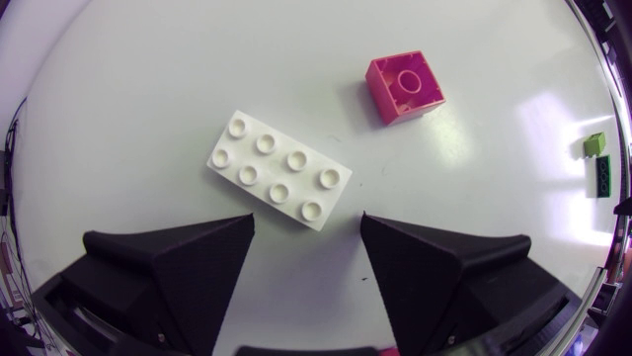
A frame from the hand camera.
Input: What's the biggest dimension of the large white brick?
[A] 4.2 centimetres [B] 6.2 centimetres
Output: [B] 6.2 centimetres
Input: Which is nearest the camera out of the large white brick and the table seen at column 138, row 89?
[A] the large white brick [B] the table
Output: [A] the large white brick
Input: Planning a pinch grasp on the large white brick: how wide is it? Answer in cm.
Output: 3.1 centimetres
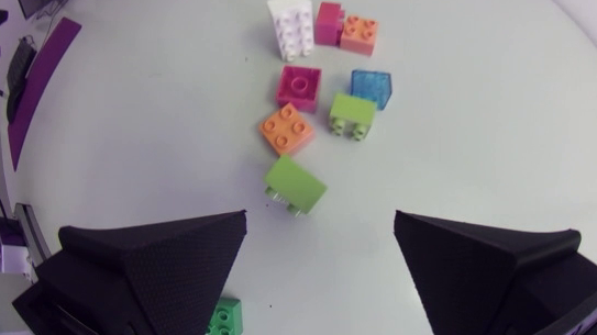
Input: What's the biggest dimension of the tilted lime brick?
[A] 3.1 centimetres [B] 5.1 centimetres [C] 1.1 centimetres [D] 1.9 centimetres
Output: [A] 3.1 centimetres
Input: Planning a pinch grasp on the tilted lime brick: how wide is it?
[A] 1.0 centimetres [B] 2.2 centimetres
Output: [B] 2.2 centimetres
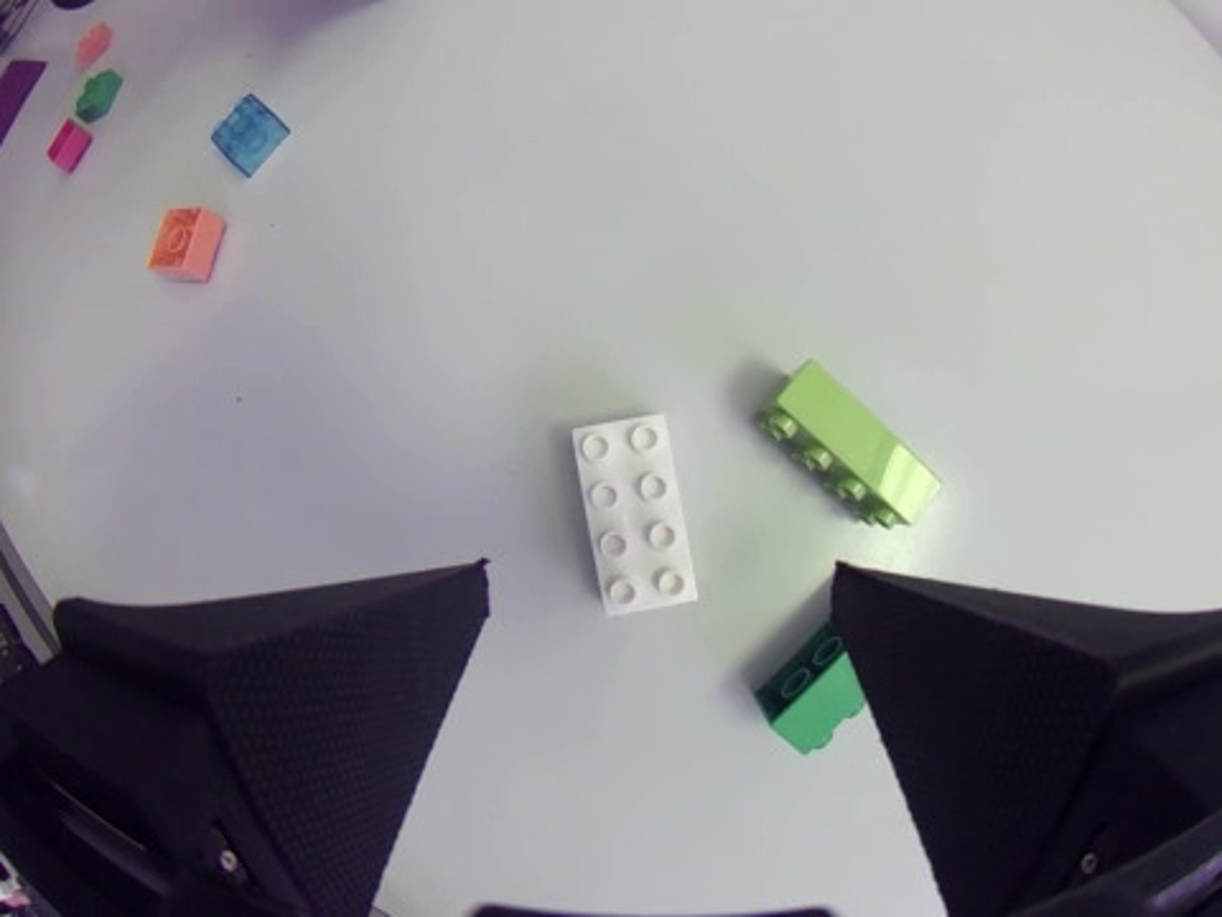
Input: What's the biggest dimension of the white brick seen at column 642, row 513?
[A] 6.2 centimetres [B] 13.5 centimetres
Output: [A] 6.2 centimetres
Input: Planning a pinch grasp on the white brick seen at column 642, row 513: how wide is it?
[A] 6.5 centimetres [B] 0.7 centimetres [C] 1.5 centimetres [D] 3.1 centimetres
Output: [D] 3.1 centimetres
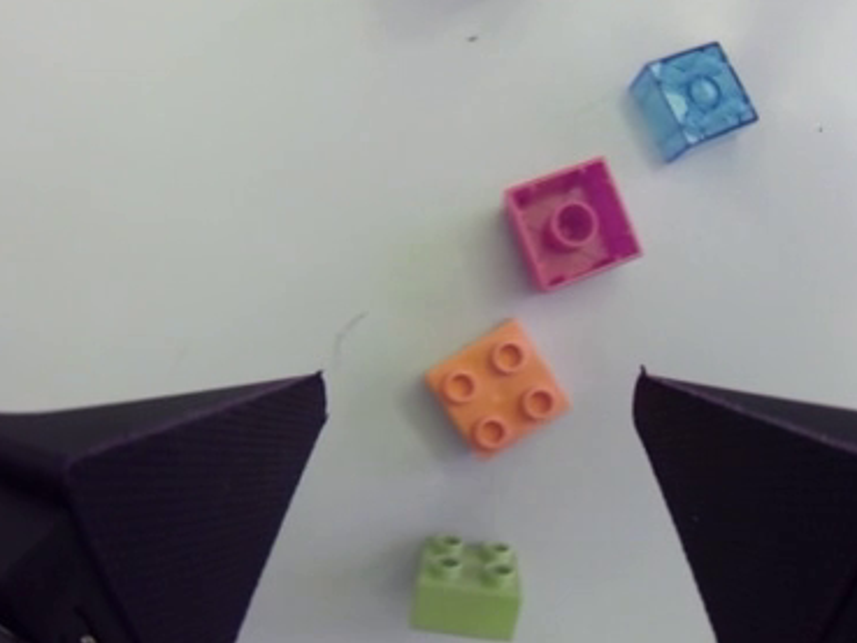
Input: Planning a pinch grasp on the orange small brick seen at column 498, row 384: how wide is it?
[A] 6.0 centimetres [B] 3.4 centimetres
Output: [B] 3.4 centimetres
